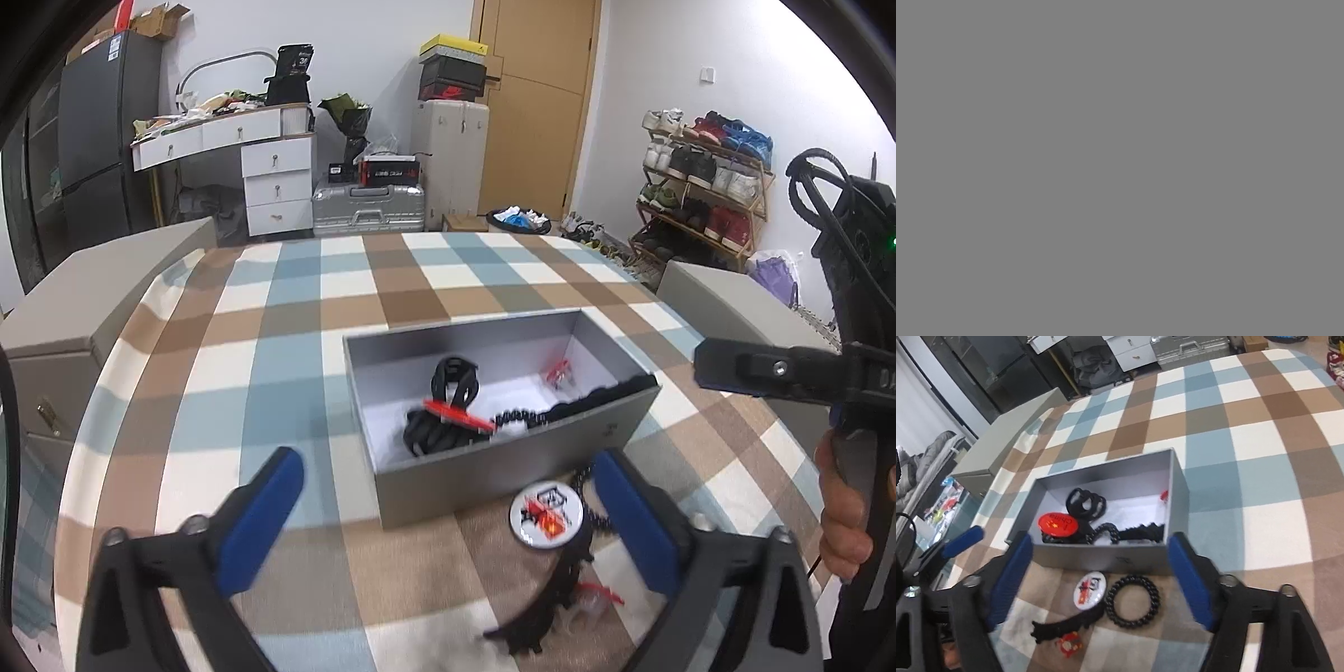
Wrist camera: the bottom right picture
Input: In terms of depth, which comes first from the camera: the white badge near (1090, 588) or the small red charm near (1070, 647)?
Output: The small red charm
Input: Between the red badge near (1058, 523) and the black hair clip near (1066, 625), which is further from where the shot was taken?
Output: The red badge
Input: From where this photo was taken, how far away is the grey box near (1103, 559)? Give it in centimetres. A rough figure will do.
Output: ~18 centimeters
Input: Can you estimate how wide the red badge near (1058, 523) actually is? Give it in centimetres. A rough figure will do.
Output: ~4 centimeters
